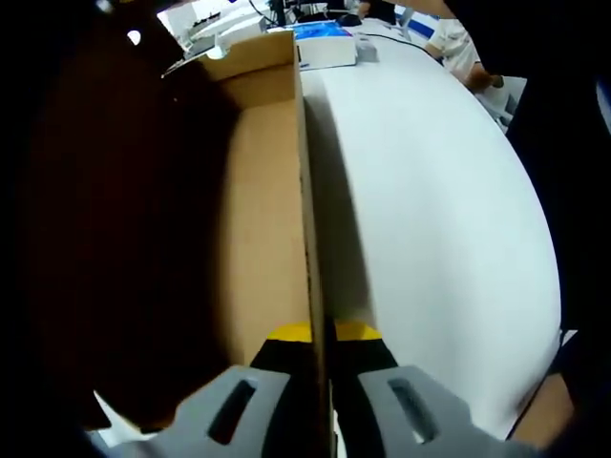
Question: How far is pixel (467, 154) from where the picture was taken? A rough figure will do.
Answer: roughly 0.16 meters

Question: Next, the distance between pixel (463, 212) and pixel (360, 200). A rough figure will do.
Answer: roughly 0.09 meters

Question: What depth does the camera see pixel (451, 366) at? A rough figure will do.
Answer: roughly 0.10 meters

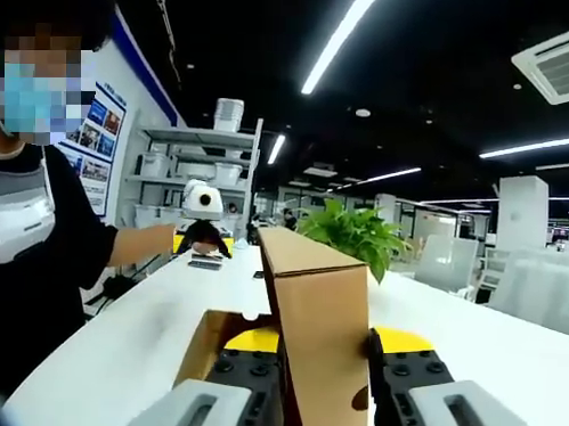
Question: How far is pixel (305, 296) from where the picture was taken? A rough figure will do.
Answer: roughly 0.09 meters

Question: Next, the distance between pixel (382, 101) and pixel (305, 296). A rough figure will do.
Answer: roughly 3.45 meters

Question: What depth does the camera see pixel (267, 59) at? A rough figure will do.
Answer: roughly 2.49 meters

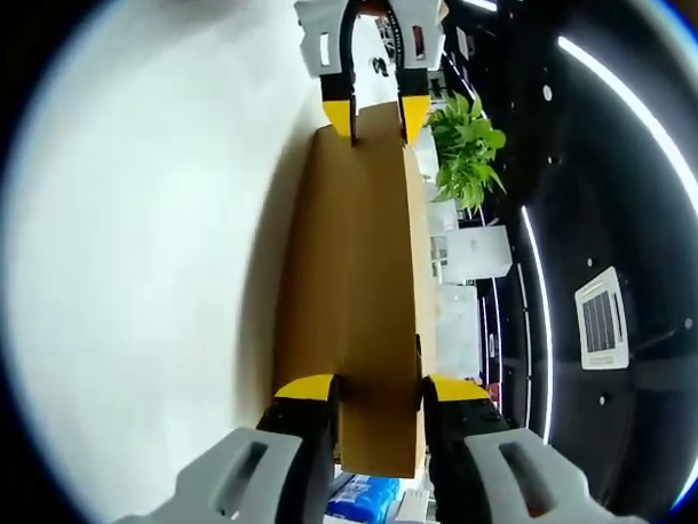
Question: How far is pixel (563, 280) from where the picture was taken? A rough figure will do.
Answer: roughly 2.47 meters

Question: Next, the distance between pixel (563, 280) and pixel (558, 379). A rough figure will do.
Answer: roughly 1.53 meters

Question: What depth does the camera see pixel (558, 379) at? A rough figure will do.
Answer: roughly 2.25 meters

